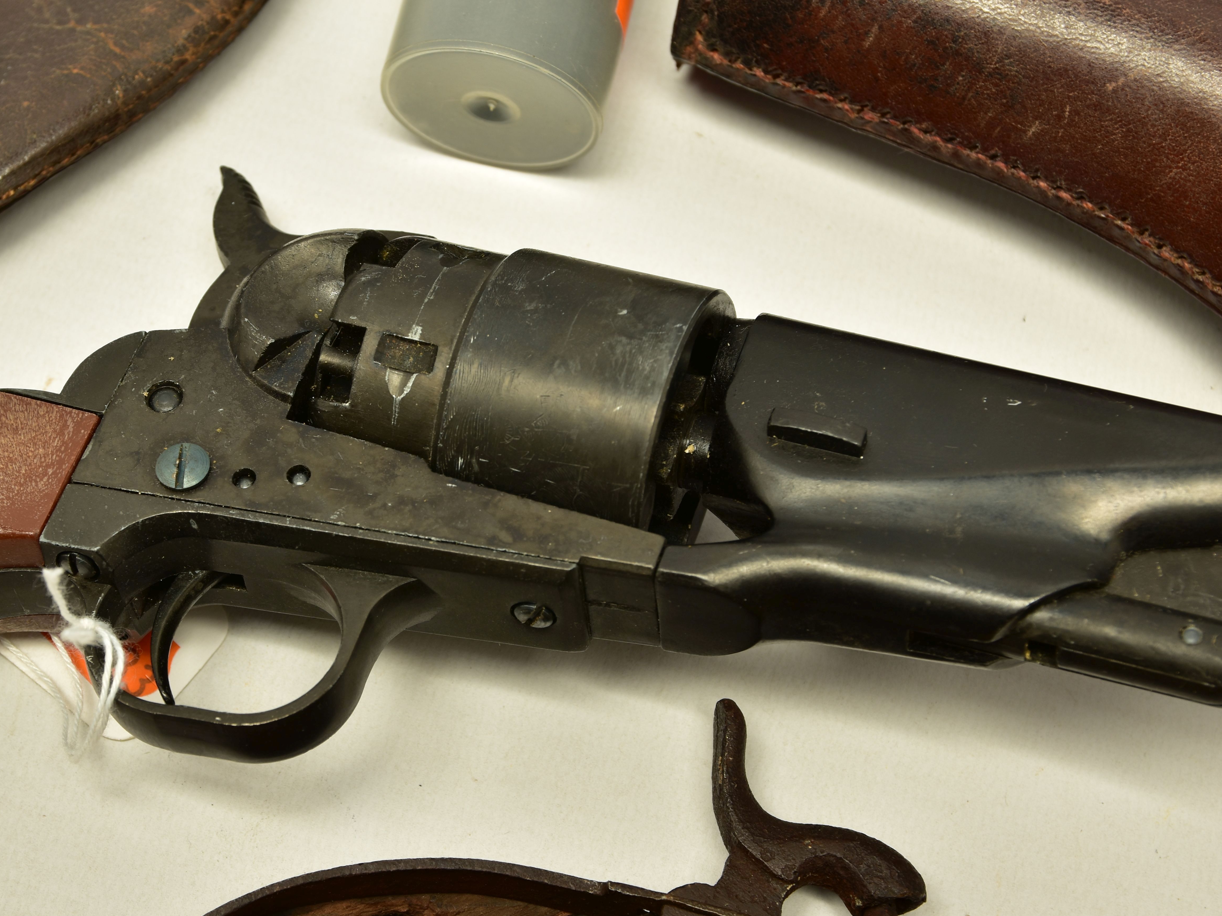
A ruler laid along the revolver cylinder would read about 0.06 metres.
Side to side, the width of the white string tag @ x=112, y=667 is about 0.01 metres.
